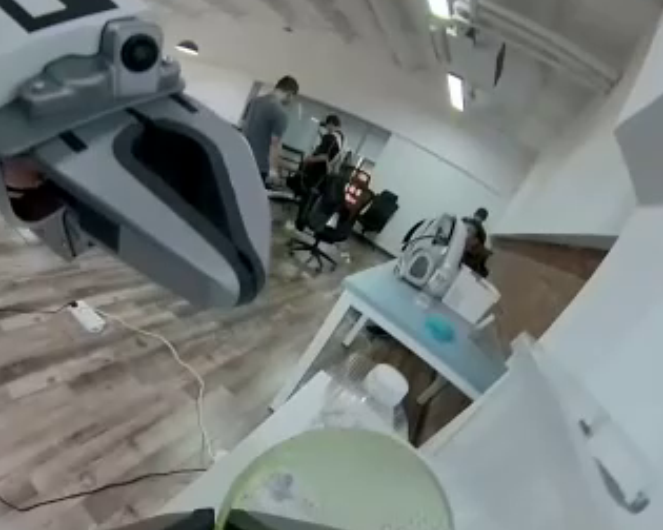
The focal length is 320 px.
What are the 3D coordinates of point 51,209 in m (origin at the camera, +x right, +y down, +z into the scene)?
(-0.132, -0.038, 0.122)

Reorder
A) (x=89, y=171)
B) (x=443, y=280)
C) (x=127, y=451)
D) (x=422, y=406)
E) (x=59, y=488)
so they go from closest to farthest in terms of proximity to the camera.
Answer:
(x=89, y=171) → (x=59, y=488) → (x=127, y=451) → (x=443, y=280) → (x=422, y=406)

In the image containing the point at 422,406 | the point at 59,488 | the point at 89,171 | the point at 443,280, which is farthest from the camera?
the point at 422,406

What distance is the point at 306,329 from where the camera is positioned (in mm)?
2379

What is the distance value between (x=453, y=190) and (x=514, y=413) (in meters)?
5.472

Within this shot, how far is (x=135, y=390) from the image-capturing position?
42.65 inches

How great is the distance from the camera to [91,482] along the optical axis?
0.649 metres

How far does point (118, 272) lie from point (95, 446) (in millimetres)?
1322

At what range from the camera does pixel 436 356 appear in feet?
3.651

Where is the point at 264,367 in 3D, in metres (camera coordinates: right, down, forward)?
(-0.361, 0.565, 1.709)

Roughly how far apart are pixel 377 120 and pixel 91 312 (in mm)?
5412

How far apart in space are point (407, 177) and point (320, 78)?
7.470 feet

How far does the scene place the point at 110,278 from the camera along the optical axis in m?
1.678

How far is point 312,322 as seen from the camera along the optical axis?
2.510 meters

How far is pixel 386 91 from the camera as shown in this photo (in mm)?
5474

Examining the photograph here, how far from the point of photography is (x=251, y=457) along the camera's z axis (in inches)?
13.06

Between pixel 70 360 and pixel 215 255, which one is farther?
pixel 70 360

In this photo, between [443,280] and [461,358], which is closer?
[461,358]

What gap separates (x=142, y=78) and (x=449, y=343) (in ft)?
4.355

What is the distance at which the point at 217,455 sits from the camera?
1034 mm

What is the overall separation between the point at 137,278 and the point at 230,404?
3.645ft

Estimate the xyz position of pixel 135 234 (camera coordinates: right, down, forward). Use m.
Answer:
(-0.070, -0.015, 0.105)

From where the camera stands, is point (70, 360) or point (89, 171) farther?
point (70, 360)
